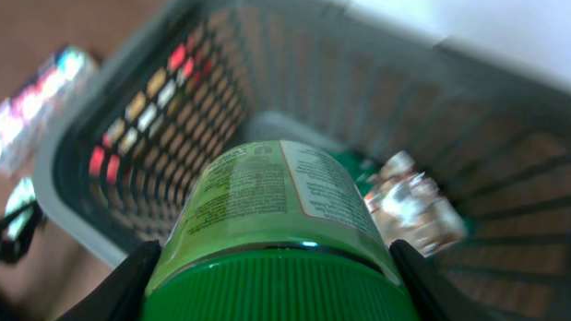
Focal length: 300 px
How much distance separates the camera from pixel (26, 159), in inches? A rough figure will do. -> 23 in
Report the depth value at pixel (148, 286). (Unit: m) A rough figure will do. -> 0.07 m
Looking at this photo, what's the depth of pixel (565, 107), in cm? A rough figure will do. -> 24 cm
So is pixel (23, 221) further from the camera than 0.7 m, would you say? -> nope
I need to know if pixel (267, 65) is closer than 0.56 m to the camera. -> yep
